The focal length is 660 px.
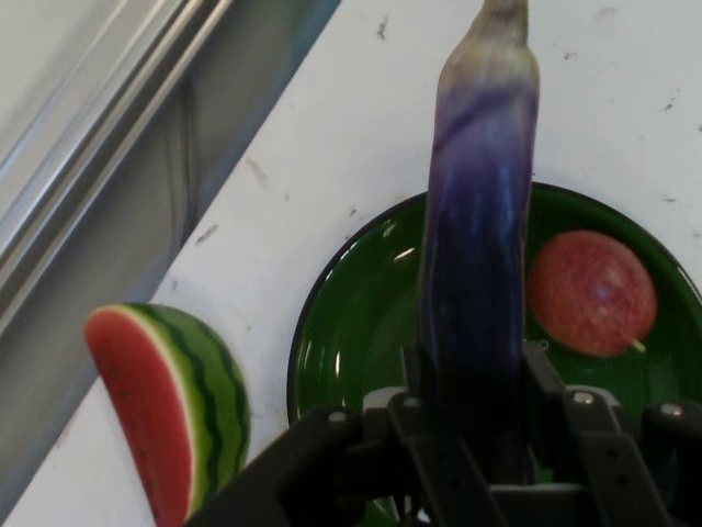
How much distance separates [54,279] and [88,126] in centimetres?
13.5

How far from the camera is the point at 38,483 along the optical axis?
0.420 metres

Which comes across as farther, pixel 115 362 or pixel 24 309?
pixel 24 309

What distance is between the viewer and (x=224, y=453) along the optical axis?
1.218 ft

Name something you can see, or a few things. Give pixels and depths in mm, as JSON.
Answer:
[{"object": "green plate", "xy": [351, 331], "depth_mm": 399}, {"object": "purple eggplant", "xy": [477, 231], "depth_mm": 155}, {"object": "red round fruit", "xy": [592, 291], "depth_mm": 332}, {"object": "watermelon slice", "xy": [170, 400], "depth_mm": 359}]

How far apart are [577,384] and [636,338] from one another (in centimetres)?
4.7

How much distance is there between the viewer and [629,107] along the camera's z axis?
409mm

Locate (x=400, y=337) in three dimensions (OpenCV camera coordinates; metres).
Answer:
(0.030, 0.045, 0.399)

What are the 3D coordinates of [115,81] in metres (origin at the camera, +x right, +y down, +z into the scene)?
(-0.176, -0.135, 0.500)

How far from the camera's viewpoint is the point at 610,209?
1.227ft

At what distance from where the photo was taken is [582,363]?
372mm

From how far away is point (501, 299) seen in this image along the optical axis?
0.521ft

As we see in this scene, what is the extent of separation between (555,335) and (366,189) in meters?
0.153

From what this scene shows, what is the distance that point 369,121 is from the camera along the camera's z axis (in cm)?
44.3

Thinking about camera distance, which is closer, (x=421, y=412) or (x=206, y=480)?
(x=421, y=412)

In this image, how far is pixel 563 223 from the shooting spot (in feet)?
1.253

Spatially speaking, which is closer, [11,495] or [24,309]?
[24,309]

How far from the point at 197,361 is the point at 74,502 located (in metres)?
0.129
